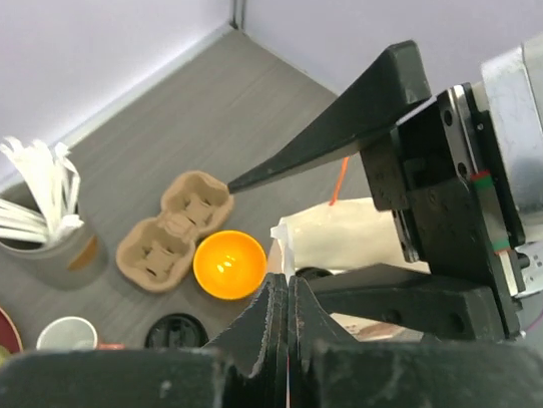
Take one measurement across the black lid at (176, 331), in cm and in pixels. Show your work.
Physical size: about 7.8 cm
Opposite edges: (149, 331), (204, 331)
Size in the image = 204 - 149 = 55 px
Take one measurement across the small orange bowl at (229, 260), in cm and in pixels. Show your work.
Physical size: about 10.9 cm
Opposite edges: (229, 231), (229, 299)
Size in the image = 299 - 231 = 68 px
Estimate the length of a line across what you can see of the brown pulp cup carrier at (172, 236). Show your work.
Physical size: about 21.1 cm
Opposite edges: (134, 281), (219, 182)
Size in the image = sqrt((219 - 134)^2 + (281 - 182)^2) = 130 px
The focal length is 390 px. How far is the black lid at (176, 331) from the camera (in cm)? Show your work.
Distance from the camera = focal length * physical size / size in the image = 390 * 7.8 / 55 = 55.3 cm
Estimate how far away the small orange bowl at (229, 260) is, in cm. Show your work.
Distance from the camera = focal length * physical size / size in the image = 390 * 10.9 / 68 = 62.5 cm
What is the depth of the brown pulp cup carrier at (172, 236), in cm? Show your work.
Distance from the camera = focal length * physical size / size in the image = 390 * 21.1 / 130 = 63.3 cm
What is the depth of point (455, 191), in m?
0.145
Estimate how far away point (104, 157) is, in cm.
71.4
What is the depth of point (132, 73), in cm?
79.2
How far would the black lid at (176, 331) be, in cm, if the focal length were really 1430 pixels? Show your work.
Distance from the camera = focal length * physical size / size in the image = 1430 * 7.8 / 55 = 202.8 cm
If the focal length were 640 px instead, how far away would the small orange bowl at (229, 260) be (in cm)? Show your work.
Distance from the camera = focal length * physical size / size in the image = 640 * 10.9 / 68 = 102.6 cm
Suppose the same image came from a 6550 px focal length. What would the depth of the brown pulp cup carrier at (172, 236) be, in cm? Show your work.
Distance from the camera = focal length * physical size / size in the image = 6550 * 21.1 / 130 = 1063.1 cm
